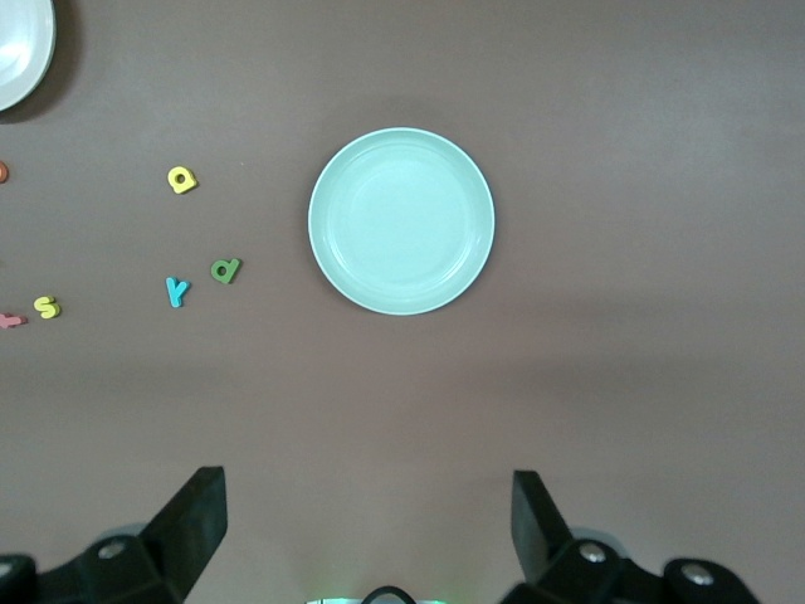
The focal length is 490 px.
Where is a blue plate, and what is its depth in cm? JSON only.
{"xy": [400, 219], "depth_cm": 53.9}
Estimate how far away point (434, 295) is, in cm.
55.0
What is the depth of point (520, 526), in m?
0.140
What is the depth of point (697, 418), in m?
0.607
